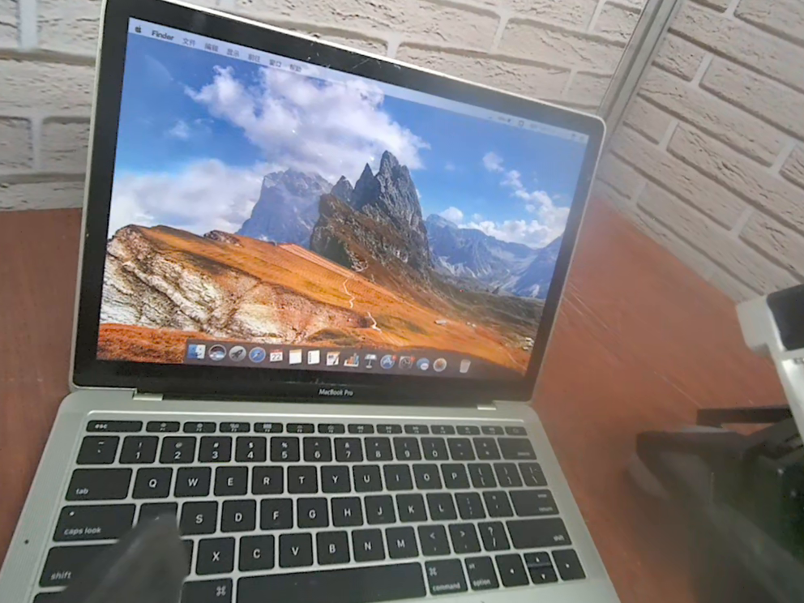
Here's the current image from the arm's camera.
Question: how far r the fingers from the laptop at [331, 222]
[millimetres]
Answer: 256mm

